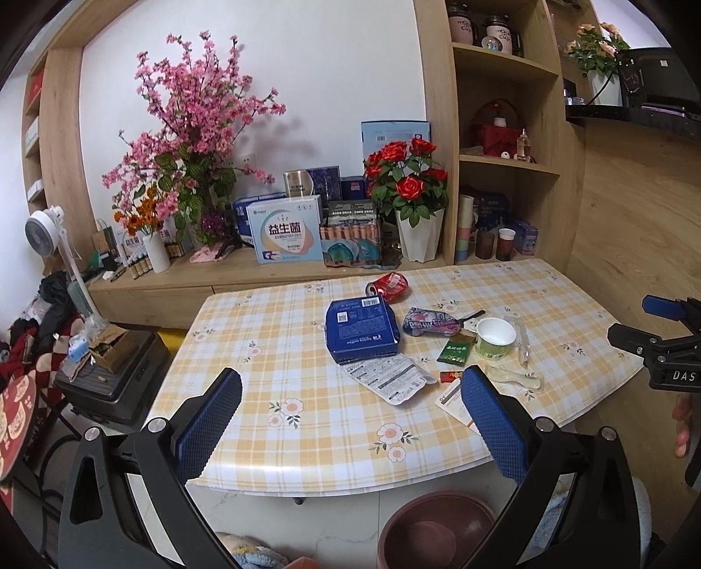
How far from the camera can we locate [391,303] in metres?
0.682

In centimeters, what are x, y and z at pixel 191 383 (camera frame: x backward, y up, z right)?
(-47.4, -19.4, -33.1)

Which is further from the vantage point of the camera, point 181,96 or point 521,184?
point 521,184

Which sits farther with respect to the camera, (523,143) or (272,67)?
(272,67)

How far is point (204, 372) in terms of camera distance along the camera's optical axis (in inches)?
19.77

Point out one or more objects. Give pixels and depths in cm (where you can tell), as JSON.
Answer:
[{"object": "black case", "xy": [110, 381]}, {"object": "blue box", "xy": [361, 328], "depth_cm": 53.4}]

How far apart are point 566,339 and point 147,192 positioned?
5.342 feet

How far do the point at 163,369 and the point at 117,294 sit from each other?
0.524m

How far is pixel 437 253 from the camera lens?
97.3 centimetres

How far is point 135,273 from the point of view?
1.074 metres

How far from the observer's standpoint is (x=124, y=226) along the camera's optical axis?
91.6 centimetres

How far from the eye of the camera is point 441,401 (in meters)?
0.416

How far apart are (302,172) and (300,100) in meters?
0.370

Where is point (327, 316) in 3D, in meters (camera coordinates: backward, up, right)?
(-0.579, -0.055, -0.046)

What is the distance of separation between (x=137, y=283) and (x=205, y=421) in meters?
1.380

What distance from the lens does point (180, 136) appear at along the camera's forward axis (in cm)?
78.4

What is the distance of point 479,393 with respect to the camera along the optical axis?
0.306 feet

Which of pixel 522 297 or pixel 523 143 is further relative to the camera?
pixel 523 143
